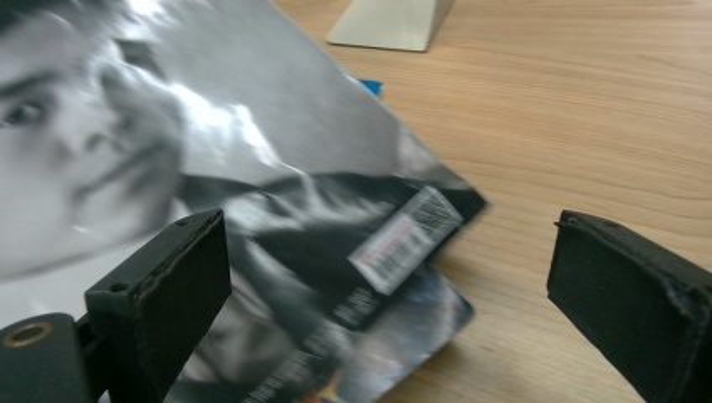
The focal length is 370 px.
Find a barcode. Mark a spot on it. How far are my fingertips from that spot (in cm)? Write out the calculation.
Where the fingertips would meet: pixel (384, 222), depth ≈ 11.2 cm
Barcode: pixel (397, 247), depth ≈ 11.9 cm
Ahead = object depth - fingertip depth = 11.9 - 11.2 = 0.7 cm
Right of the fingertips ≈ 0.5 cm
Down from the fingertips ≈ 0.9 cm
Straight-line distance = √(ahead² + right² + down²) = √(0.7² + 0.5² + 0.9²) = 1.2 cm
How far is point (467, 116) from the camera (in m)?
0.213
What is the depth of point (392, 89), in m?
0.240
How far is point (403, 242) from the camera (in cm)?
11.9
